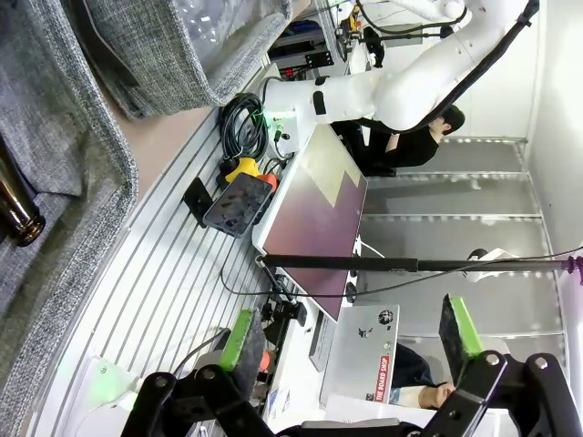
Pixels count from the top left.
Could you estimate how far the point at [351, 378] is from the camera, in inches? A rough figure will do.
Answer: About 35 inches.
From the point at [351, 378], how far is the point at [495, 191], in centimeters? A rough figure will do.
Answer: About 289 centimeters.
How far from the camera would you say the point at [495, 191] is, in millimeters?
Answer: About 2932 millimeters.
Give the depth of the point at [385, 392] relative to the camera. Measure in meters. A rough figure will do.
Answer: About 0.82 meters.
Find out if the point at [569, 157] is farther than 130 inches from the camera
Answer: No.
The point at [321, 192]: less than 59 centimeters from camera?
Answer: No.
